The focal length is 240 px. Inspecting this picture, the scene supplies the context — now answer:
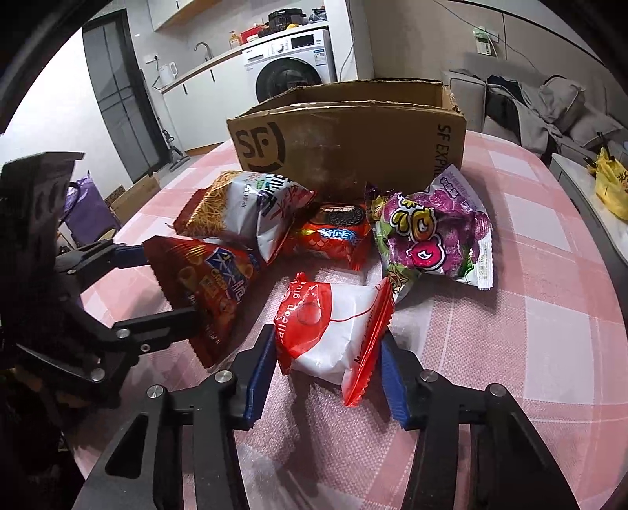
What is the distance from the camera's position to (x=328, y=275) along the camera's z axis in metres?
0.19

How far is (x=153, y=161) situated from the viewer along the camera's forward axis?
2051 millimetres

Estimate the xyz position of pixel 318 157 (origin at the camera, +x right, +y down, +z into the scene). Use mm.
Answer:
(-7, -101, 197)

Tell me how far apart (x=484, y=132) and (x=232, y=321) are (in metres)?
1.50

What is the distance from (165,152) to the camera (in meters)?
2.15

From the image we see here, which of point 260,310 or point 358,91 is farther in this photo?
point 358,91

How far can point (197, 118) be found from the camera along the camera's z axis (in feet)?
6.34

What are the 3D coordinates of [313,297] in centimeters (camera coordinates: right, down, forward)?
(-0.6, 1.3, 12.0)

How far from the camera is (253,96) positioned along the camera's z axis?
1594mm

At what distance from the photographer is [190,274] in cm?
13.4

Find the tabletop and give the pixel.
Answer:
(529, 333)

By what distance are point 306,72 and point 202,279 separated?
1.78 metres

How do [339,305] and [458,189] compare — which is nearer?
[339,305]

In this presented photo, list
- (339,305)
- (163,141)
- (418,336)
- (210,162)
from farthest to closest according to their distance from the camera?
(163,141), (210,162), (418,336), (339,305)

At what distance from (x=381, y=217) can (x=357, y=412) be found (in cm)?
12.9

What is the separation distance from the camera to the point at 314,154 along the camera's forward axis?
196 millimetres

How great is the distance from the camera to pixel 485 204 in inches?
8.87

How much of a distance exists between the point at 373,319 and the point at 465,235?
0.10 meters
